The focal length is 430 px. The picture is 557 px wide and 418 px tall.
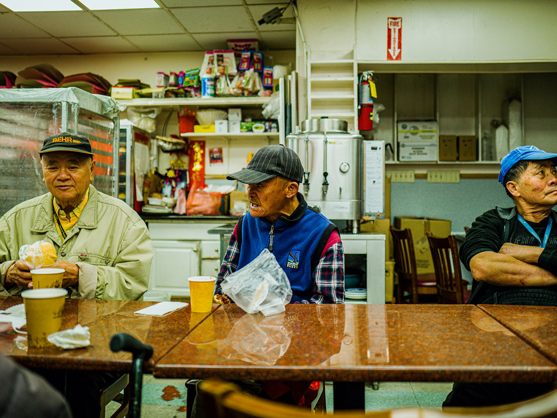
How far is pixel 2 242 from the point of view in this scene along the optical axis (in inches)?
80.3

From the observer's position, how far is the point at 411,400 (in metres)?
2.65

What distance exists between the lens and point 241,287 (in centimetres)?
148

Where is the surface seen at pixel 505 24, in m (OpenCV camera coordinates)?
(2.20, -1.79, 4.09)

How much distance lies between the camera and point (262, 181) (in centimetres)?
181

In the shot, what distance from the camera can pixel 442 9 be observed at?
4.16 m

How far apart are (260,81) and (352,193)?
229 centimetres

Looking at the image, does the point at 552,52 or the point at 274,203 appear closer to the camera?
the point at 274,203

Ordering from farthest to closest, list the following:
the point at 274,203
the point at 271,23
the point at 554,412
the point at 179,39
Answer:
1. the point at 179,39
2. the point at 271,23
3. the point at 274,203
4. the point at 554,412

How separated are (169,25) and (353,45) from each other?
83.7 inches

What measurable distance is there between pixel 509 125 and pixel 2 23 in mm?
6080

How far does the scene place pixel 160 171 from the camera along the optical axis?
578cm

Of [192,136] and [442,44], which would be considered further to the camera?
[192,136]

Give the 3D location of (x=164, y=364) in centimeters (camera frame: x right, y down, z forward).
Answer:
(-26, 36, 99)

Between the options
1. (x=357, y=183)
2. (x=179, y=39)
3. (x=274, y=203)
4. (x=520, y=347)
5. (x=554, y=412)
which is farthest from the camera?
(x=179, y=39)

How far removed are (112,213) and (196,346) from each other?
125 cm

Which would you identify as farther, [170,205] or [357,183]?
[170,205]

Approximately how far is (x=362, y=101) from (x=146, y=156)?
279cm

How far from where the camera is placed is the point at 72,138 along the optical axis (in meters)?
2.13

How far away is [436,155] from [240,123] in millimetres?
2501

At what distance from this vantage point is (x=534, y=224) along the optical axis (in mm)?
1944

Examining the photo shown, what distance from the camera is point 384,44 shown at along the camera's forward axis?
420 centimetres

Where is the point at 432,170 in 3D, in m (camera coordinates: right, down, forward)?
(1.98, -0.50, 5.43)
